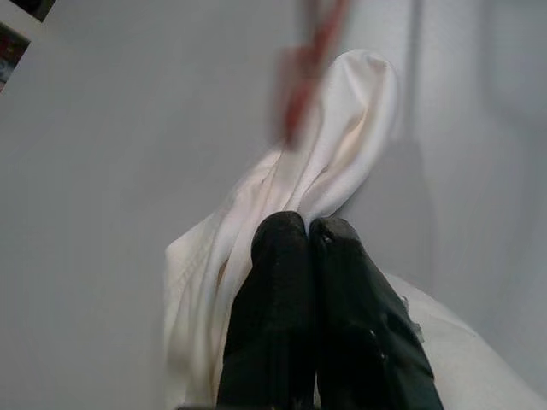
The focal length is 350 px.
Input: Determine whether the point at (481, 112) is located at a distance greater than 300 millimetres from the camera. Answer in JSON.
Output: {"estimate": false}
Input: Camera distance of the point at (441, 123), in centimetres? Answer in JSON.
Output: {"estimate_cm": 15.6}
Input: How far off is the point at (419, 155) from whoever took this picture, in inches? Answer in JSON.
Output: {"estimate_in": 6.0}
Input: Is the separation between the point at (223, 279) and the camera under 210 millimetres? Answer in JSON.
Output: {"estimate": true}
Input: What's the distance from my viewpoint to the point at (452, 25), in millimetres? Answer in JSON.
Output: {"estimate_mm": 172}
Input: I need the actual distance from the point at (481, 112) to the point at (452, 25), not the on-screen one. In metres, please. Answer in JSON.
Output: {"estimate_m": 0.054}
